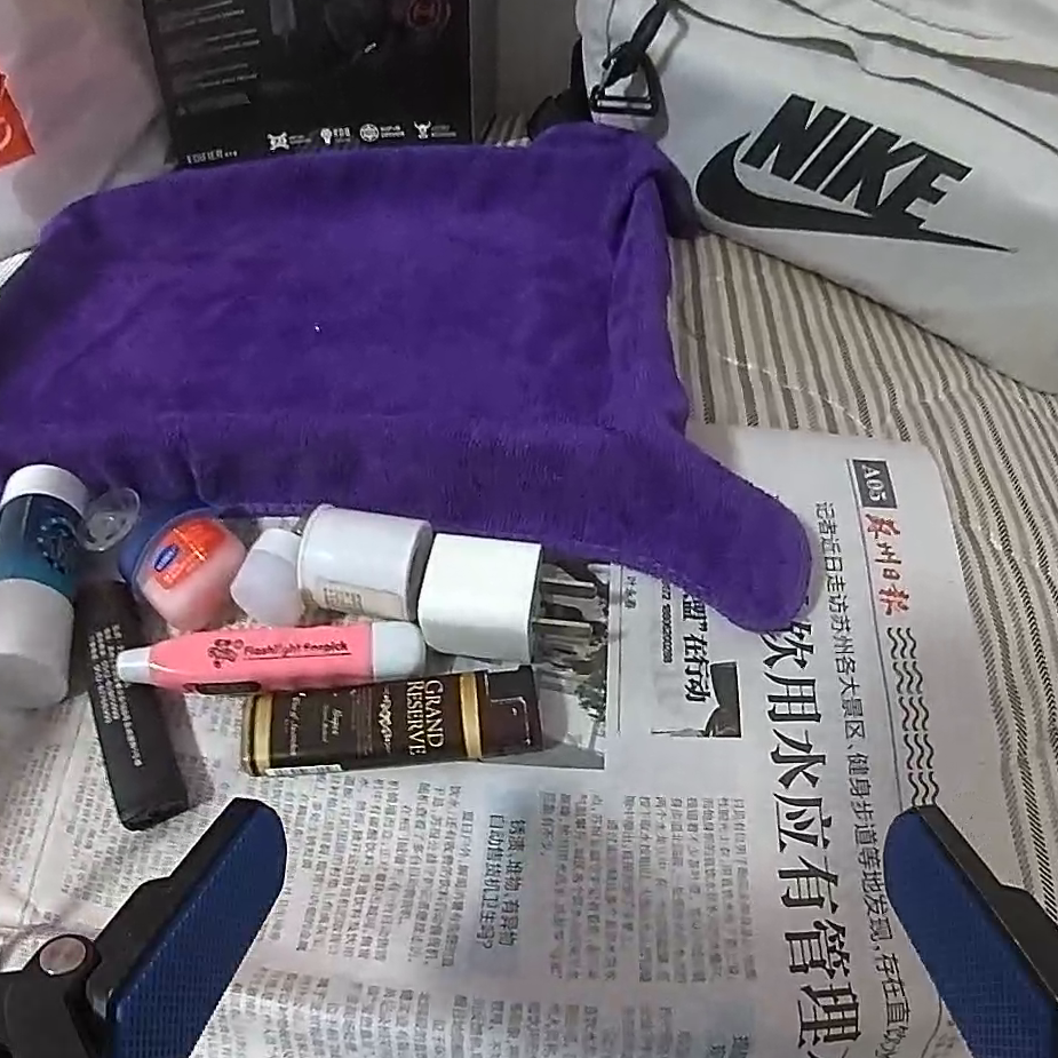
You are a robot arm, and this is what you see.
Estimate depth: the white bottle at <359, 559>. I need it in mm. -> Approximately 177 millimetres
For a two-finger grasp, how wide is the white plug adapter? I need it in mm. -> Approximately 29 millimetres
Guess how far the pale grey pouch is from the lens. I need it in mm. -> Approximately 210 millimetres
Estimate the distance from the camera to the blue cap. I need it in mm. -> Approximately 182 millimetres
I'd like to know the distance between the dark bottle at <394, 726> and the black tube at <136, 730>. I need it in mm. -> Approximately 75 millimetres
